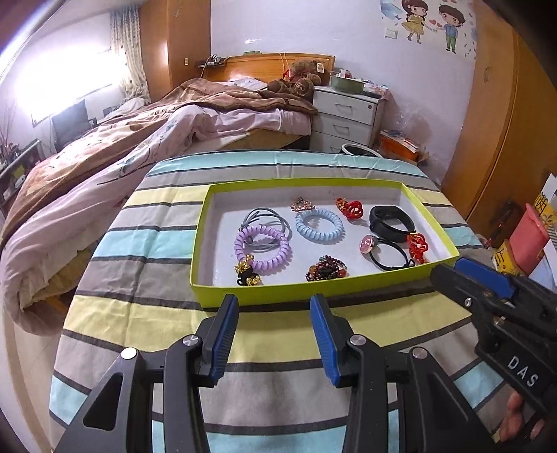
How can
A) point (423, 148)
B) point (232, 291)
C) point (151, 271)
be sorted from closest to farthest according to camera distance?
1. point (232, 291)
2. point (151, 271)
3. point (423, 148)

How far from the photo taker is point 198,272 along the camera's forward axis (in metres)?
0.18

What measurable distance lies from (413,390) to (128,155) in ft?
2.47

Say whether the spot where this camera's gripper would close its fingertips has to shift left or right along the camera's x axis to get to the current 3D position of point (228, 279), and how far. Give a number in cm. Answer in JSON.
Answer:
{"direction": "left", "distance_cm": 4.4}

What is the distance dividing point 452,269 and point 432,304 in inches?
4.06

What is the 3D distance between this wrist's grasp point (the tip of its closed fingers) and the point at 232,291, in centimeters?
4.0

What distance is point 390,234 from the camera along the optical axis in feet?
0.74

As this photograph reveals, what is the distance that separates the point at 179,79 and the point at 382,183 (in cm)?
238.7

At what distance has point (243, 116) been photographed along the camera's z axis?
0.85 m

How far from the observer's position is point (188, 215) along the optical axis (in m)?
0.26

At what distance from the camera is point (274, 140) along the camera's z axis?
1038 mm

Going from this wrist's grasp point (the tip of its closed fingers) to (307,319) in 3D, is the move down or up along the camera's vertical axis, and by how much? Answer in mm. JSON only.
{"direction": "down", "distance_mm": 29}

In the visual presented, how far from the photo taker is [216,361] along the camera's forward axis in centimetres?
7.1

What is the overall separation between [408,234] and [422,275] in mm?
55

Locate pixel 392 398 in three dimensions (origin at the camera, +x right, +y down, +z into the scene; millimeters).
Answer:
(92, 123, 118)

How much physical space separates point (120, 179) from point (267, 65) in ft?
5.58

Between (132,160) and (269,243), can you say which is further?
(132,160)

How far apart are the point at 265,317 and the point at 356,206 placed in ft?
0.56

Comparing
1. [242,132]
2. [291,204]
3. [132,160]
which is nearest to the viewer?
[291,204]

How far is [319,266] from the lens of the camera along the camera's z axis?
184 mm

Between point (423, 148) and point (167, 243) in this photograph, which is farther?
point (423, 148)

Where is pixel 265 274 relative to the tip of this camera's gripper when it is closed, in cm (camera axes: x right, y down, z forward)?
(-1.0, -0.6, 6.8)

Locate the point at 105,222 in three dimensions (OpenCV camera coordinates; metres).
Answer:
(-0.502, -0.063, 0.479)

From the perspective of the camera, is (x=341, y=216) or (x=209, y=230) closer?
(x=209, y=230)

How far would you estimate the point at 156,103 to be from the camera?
1465 mm

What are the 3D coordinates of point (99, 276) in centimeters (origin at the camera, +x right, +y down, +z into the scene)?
(-20.2, 3.7, 18.0)

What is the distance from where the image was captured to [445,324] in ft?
0.52
